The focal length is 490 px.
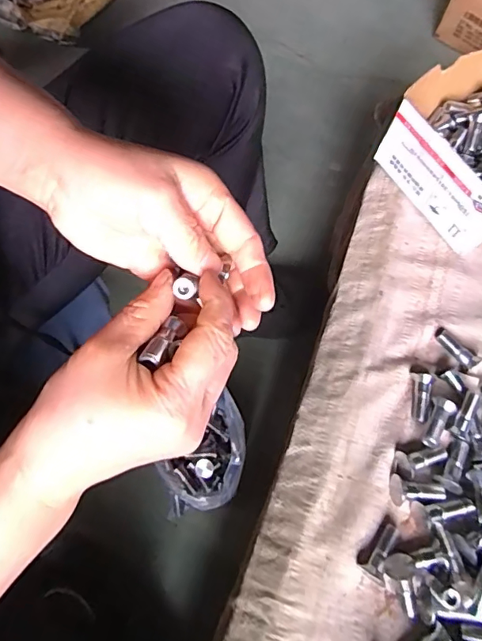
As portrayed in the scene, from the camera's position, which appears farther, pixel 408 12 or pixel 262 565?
pixel 408 12

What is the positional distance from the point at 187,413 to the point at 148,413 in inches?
0.66

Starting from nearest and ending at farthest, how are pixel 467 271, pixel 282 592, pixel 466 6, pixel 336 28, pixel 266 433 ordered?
pixel 282 592
pixel 467 271
pixel 266 433
pixel 466 6
pixel 336 28

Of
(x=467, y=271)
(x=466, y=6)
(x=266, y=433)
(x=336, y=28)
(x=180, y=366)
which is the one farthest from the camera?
(x=336, y=28)

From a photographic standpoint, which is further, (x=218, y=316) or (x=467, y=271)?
(x=467, y=271)

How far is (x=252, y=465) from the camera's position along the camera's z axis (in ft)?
2.337

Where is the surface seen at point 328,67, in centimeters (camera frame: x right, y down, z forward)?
(17.3, -51.1, 90.3)

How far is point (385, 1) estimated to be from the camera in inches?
39.01

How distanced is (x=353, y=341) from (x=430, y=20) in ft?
3.032

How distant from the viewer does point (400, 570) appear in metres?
0.346

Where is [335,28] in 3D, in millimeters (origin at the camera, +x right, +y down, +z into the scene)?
(201, -631, 952)

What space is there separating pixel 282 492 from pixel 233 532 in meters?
0.300

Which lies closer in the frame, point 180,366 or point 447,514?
point 180,366

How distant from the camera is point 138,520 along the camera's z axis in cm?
64.1

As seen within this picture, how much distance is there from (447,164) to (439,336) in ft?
0.465

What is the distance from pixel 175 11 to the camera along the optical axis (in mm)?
390

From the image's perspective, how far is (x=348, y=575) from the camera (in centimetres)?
35.7

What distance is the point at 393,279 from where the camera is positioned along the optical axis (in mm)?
425

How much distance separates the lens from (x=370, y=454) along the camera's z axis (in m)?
0.381

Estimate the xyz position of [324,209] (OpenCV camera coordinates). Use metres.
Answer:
(0.142, -0.198, 0.816)

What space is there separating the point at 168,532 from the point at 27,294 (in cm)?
35.5

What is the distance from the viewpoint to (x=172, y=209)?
0.228 meters

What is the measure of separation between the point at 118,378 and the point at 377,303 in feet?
0.860
